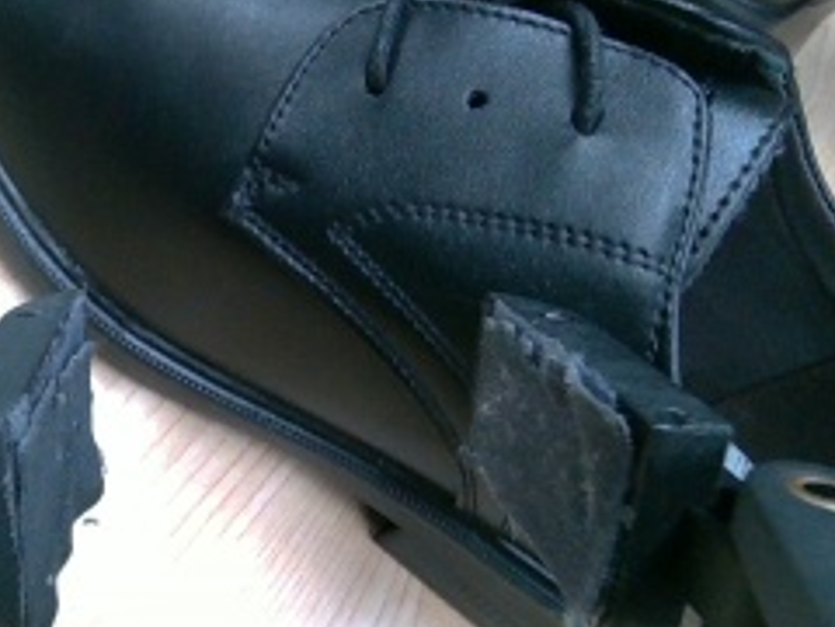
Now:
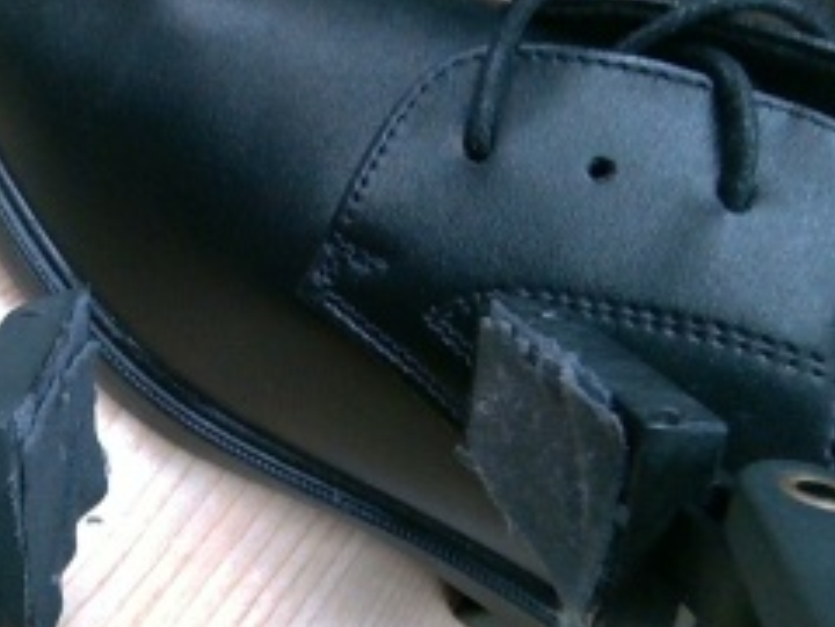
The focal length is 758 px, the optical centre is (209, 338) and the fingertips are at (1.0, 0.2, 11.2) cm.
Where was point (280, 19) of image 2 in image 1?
out of view
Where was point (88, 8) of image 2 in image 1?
out of view
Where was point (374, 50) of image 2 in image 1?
[295, 4]
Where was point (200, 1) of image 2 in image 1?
out of view
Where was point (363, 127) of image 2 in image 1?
[282, 67]
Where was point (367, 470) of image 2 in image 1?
[293, 391]
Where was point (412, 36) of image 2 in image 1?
out of view
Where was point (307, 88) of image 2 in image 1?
[235, 36]
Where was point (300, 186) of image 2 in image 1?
[227, 120]
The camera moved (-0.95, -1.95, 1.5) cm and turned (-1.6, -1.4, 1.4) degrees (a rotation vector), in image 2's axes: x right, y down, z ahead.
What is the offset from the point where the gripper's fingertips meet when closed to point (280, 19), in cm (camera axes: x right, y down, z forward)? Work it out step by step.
In image 1: out of view, so can't triangulate
Depth: about 12.9 cm
Right of the camera = (x - centre x) * depth / focal length = (280 - 209) * 12.9 / 758 = 1.2 cm
Down from the camera = (y - centre y) * depth / focal length = (19 - 338) * 12.9 / 758 = -5.4 cm
Offset = (right, down, depth) - fingertips = (1.2, -5.4, 12.9) - (1.0, 0.2, 11.2) = (0.2, -5.6, 1.7) cm
Between the fingers? no
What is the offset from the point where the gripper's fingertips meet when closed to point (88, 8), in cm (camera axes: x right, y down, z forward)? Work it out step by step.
In image 1: out of view, so can't triangulate
Depth: about 14.1 cm
Right of the camera = (x - centre x) * depth / focal length = (88 - 209) * 14.1 / 758 = -2.3 cm
Down from the camera = (y - centre y) * depth / focal length = (8 - 338) * 14.1 / 758 = -6.1 cm
Offset = (right, down, depth) - fingertips = (-2.3, -6.1, 14.1) - (1.0, 0.2, 11.2) = (-3.3, -6.3, 2.9) cm
Between the fingers? no
